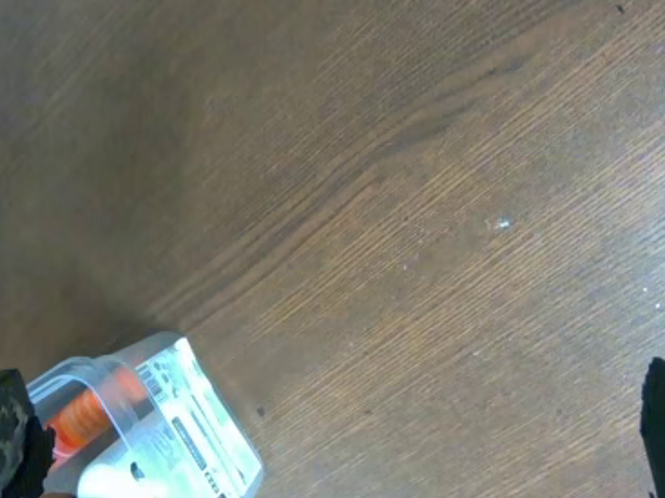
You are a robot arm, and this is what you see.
**Homework: given the wrist camera view, must the robot's hand move up or down to point directly at the container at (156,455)?**
down

**how far ahead along the gripper direction is the container
Give it in mm. Digits only.**
135

**How far is the container displaced sideways from the gripper fingers? Give it in mm.**
78 to the left

